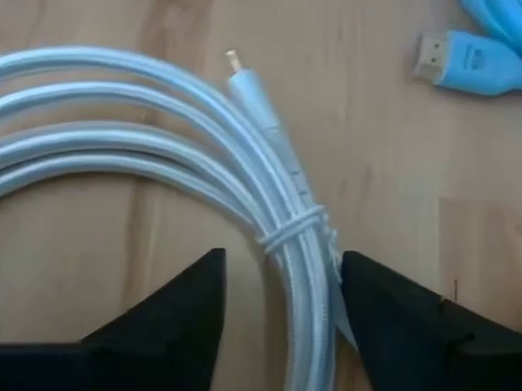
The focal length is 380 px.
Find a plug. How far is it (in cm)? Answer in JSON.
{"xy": [468, 63], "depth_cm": 12.9}
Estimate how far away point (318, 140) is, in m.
0.123
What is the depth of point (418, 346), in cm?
6.6
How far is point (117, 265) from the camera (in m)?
0.103
